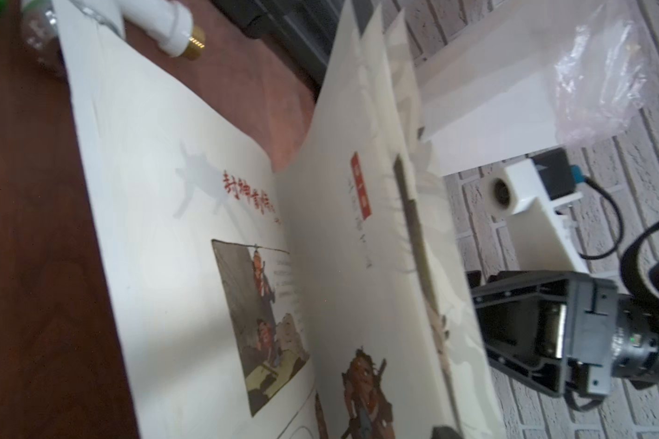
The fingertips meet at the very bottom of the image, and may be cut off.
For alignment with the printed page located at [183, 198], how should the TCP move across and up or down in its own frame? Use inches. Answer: 2 inches to the left, 2 inches up
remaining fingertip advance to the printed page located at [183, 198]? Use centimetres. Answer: 5 centimetres
